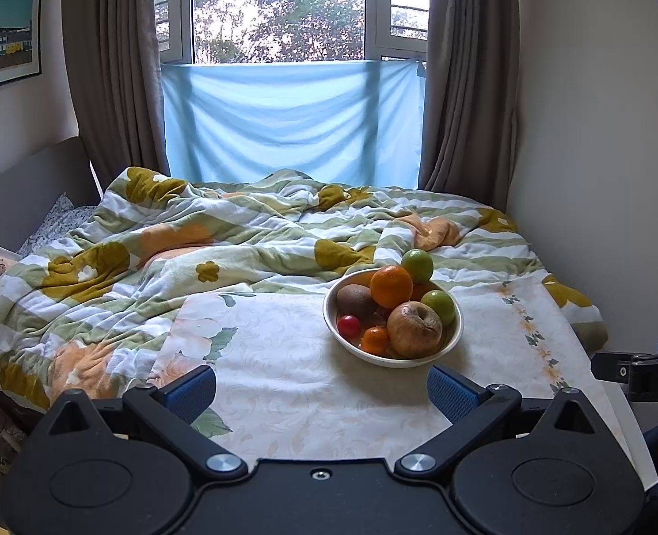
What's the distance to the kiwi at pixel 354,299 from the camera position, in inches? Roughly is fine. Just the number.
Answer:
18
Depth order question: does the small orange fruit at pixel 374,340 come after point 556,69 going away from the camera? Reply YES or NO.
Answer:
NO
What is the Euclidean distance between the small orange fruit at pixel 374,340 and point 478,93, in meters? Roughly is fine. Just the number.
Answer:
1.38
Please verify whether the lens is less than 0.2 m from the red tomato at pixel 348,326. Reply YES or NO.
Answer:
NO
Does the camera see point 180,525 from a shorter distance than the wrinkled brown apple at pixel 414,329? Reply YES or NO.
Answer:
YES
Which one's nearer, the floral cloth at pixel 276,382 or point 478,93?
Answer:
floral cloth at pixel 276,382
